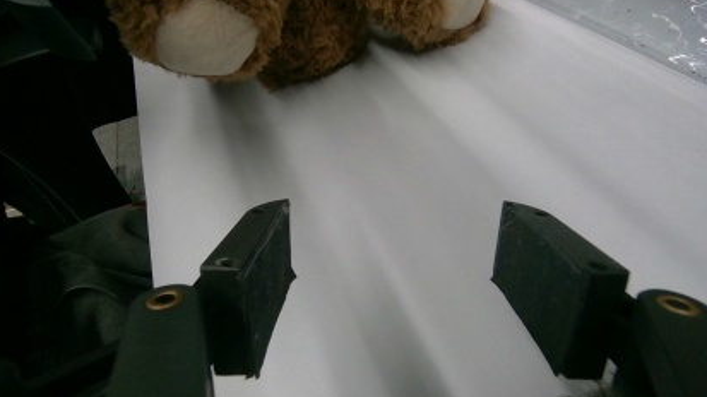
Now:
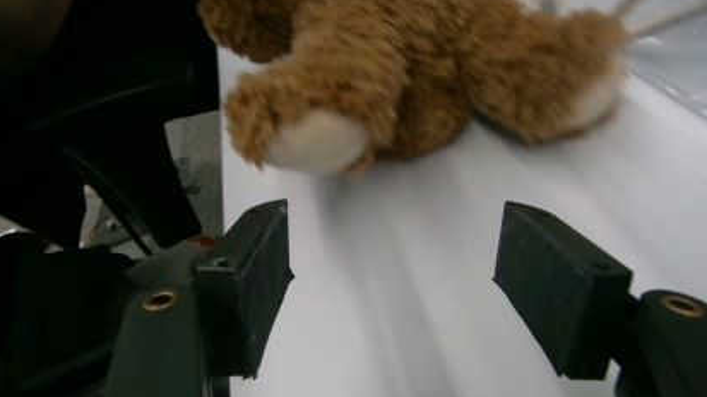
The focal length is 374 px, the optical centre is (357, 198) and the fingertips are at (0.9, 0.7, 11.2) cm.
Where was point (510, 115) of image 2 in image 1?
[391, 15]
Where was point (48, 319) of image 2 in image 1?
out of view
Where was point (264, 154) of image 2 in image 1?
[151, 43]
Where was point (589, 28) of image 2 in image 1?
out of view
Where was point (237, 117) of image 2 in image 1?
[119, 5]
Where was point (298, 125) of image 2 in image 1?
[181, 9]
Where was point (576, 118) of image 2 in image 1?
[450, 16]
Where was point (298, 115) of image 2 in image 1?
out of view
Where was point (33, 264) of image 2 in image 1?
out of view
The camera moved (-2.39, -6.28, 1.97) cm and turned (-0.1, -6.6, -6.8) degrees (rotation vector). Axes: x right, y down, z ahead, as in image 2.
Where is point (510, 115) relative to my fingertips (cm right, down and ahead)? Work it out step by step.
Same point in image 1: (391, 15)
Lens distortion: small
Without the rotation = (391, 15) rotated by (0.1, 6.6, 6.8) degrees = (457, 18)
Disparity in y = 18 - 115 = -97 px
Pixels from centre = 18 - 198 = -180 px
Depth = (focal length * move down - pixels from centre * move ahead) / disparity = (374 * (-6.28) - (-180) * 1.97) / (-97) = (-2348.72 - (-354.6)) / (-97) = -1994.12 / (-97) = 20.6 cm
Right of the camera = (x - centre x) * depth / focal length = (510 - 357) * 20.6 / 374 = 8.4 cm
Down from the camera = (y - centre y) * depth / focal length = (115 - 198) * 20.6 / 374 = -4.6 cm
From the fingertips = (right, down, depth) - fingertips = (8.4, -4.6, 20.6) - (0.9, 0.7, 11.2) = (7.5, -5.3, 9.4) cm
Is that point where the fingertips would close? no
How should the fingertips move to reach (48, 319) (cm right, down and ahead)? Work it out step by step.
Same point in image 1: out of view, so can't triangulate
Estimated depth ~ 22.0 cm
Right of the camera ~ -18.4 cm
Down from the camera ~ 7.2 cm
From the fingertips = (right, down, depth) - fingertips = (-18.4, 7.2, 22.0) - (0.9, 0.7, 11.2) = (-19.3, 6.5, 10.8) cm
Is that point where the fingertips would close? no
